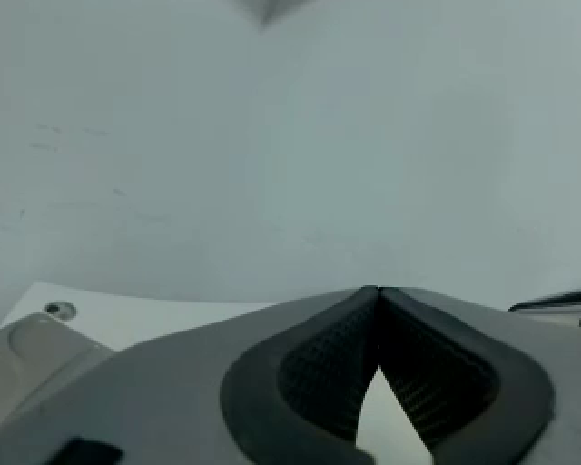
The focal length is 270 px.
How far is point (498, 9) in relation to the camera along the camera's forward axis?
0.501 m

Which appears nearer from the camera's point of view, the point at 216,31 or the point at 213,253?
the point at 216,31

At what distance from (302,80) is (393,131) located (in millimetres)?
362

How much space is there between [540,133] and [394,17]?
0.612 meters

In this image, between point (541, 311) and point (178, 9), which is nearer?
point (541, 311)

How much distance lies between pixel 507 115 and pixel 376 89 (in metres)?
0.418

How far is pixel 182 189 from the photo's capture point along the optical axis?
0.890m

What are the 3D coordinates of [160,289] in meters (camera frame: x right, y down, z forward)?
(-0.421, 0.194, 0.933)

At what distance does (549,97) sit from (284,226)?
37.53 inches

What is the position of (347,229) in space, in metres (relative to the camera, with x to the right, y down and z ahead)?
(0.173, -0.005, 0.848)

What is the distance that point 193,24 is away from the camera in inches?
25.62

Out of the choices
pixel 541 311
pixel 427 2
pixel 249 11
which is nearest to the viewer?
pixel 541 311

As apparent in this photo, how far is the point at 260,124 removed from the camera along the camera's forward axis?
0.925m

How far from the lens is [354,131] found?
0.786 m

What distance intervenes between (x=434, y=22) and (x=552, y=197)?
0.678 m

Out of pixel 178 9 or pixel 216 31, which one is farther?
pixel 216 31

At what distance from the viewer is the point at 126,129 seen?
64.5 cm

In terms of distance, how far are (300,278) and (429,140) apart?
23.85 inches

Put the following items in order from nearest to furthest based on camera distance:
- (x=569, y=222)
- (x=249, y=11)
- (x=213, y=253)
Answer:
(x=569, y=222), (x=249, y=11), (x=213, y=253)

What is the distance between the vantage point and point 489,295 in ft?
2.276

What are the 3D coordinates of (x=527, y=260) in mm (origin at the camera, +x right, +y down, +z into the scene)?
(669, 128, 627)

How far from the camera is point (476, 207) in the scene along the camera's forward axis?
66.8 cm

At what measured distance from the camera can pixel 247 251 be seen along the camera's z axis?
3.340ft
